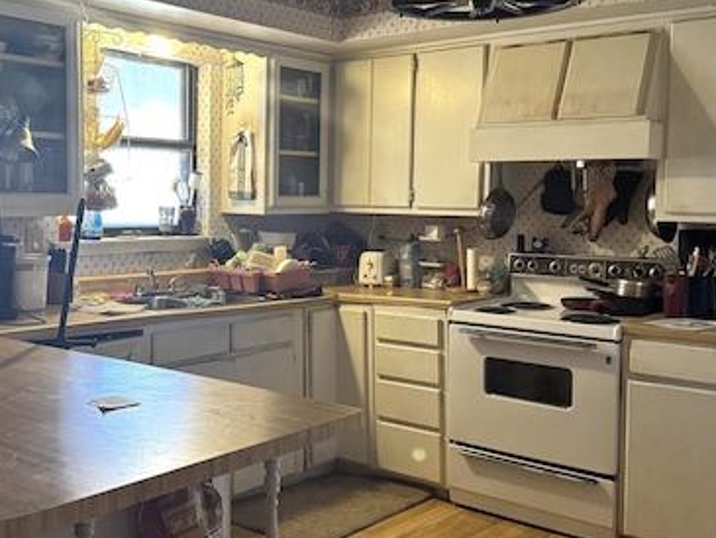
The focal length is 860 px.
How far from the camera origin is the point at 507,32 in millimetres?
4056

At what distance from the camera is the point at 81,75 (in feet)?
11.3

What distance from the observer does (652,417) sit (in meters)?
3.42

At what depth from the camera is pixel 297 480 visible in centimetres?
418

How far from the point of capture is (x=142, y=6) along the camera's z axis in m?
3.52

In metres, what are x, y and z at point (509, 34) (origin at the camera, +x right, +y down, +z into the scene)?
(0.70, -1.09, 4.05)

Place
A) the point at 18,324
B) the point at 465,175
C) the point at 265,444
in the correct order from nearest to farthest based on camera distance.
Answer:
the point at 265,444
the point at 18,324
the point at 465,175

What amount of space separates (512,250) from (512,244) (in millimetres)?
36

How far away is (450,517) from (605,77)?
6.57 feet

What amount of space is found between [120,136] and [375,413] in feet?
5.93

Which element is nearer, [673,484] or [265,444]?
[265,444]

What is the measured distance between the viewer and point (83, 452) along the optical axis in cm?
151

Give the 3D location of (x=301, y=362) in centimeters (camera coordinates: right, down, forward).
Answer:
(-28, 45, 415)

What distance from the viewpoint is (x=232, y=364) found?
3785 mm

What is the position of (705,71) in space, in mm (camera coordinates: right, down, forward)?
(1374, -787, 3533)

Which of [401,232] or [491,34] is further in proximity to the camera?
[401,232]

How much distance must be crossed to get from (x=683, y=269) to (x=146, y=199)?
2509 millimetres

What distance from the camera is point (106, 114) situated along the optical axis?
3.91 metres

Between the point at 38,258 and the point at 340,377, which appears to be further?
the point at 340,377

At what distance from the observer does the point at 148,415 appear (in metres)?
1.78

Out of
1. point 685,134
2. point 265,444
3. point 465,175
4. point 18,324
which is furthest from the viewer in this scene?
point 465,175

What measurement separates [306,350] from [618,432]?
57.5 inches

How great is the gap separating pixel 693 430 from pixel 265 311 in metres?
1.81
